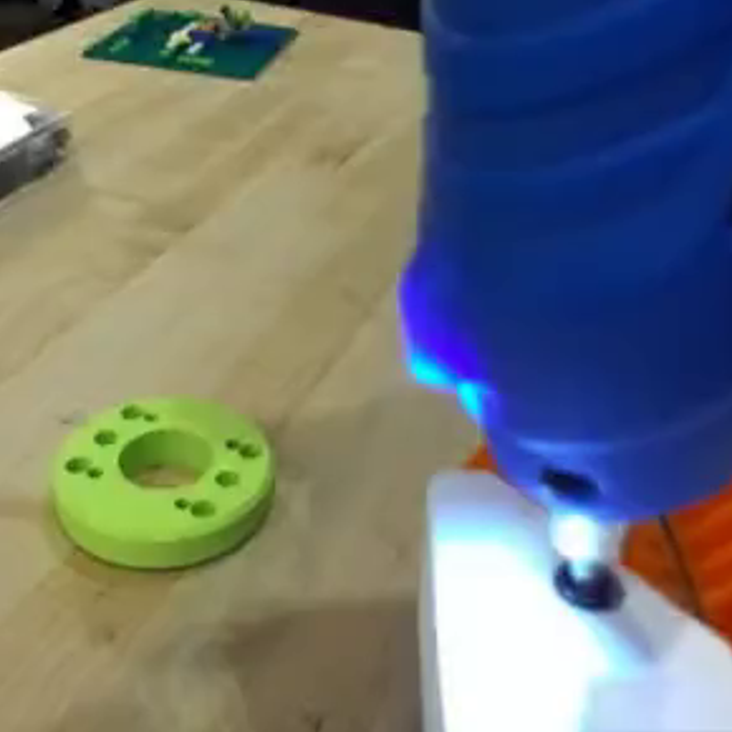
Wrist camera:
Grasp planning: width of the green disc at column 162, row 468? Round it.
9 centimeters

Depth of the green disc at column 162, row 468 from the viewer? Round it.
39 centimeters

